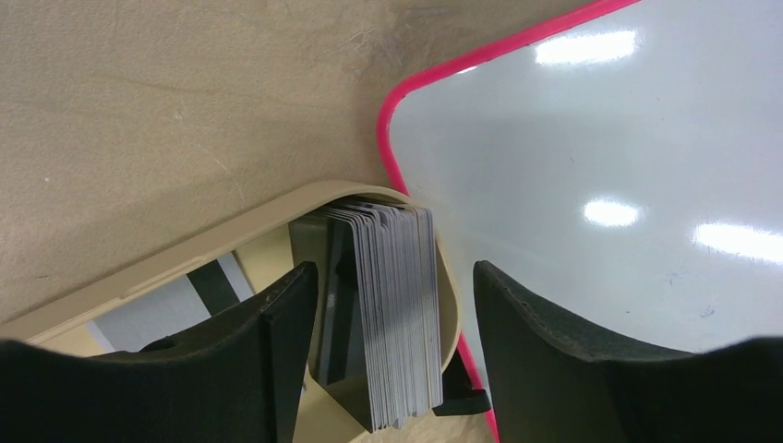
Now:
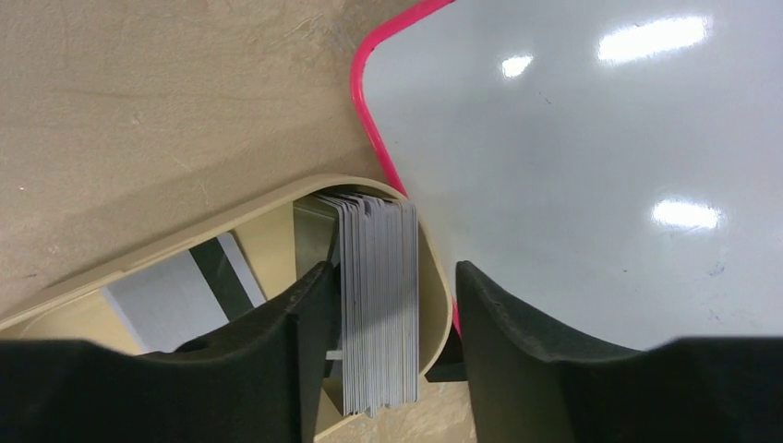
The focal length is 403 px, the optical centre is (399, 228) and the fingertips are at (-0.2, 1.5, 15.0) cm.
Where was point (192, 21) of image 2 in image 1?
[249, 19]
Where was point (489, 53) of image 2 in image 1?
[528, 93]
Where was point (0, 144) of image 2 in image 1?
[27, 128]
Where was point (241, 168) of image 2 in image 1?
[279, 174]
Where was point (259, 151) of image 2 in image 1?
[300, 159]
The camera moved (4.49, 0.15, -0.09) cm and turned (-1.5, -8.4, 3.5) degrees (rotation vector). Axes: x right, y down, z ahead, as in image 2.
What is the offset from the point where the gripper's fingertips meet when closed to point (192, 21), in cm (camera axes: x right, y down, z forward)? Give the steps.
Same point in image 1: (249, 19)
Lens distortion: small
Without the rotation = (249, 19) rotated by (1.5, 8.4, -3.5) degrees = (300, 23)
Disparity in x = 300 - 192 = 108 px
Pixels from centre = 300 - 399 = -99 px
Depth = (focal length · move right - pixels from centre · move ahead) / disparity = (403 · 4.49 - (-99) · (-0.09)) / 108 = (1809.47 - 8.91) / 108 = 1800.56 / 108 = 16.7 cm
Right of the camera ≈ -8.7 cm
Down from the camera ≈ -8.7 cm
From the fingertips = (right, down, depth) - fingertips = (-8.7, -8.7, 16.7) - (-0.2, 1.5, 15.0) = (-8.5, -10.2, 1.7) cm
Would the fingertips close on that exact spot? no
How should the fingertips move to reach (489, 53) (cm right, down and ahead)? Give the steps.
Same point in image 1: (528, 93)
Lens distortion: small
Without the rotation = (528, 93) rotated by (1.5, 8.4, -3.5) degrees = (589, 63)
Disparity in x = 589 - 489 = 100 px
Pixels from centre = 589 - 399 = 190 px
Depth = (focal length · move right - pixels from centre · move ahead) / disparity = (403 · 4.49 - 190 · (-0.09)) / 100 = (1809.47 - (-17.1)) / 100 = 1826.57 / 100 = 18.3 cm
Right of the camera = (x - centre x) · depth / focal length = (489 - 399) · 18.3 / 403 = 4.1 cm
Down from the camera = (y - centre y) · depth / focal length = (53 - 228) · 18.3 / 403 = -7.9 cm
From the fingertips = (right, down, depth) - fingertips = (4.1, -7.9, 18.3) - (-0.2, 1.5, 15.0) = (4.3, -9.4, 3.3) cm
Would the fingertips close on that exact spot? no
